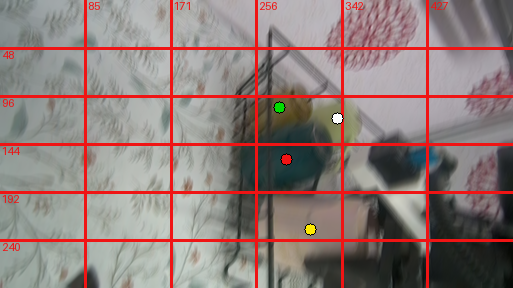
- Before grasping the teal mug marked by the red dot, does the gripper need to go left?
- nope
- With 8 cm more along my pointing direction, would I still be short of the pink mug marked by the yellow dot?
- yep
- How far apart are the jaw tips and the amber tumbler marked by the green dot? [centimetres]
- 32.9 cm
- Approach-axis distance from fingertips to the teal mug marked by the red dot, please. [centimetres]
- 22.2 cm
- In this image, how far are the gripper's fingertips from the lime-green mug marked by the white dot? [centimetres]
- 40.2 cm
